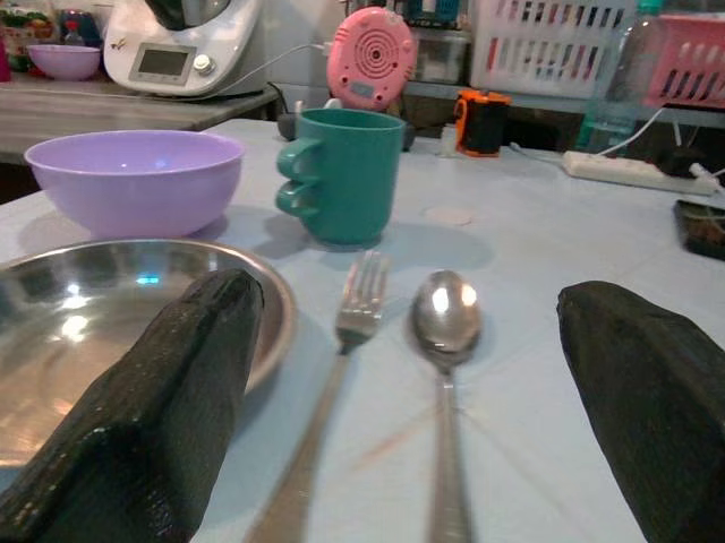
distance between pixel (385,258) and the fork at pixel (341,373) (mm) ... 130
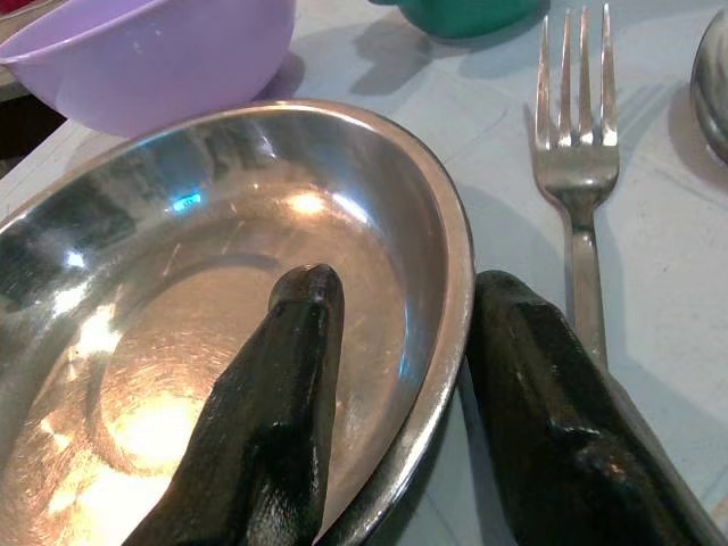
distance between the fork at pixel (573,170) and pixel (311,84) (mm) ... 141
